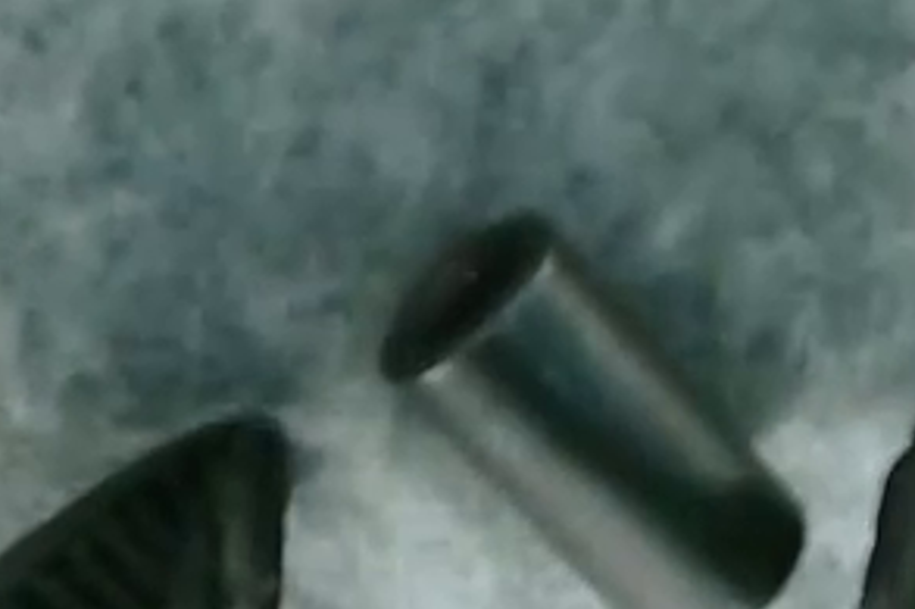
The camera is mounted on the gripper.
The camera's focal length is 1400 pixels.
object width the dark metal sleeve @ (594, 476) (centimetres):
1.7
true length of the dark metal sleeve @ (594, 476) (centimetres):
3.9
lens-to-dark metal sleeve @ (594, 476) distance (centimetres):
11.0
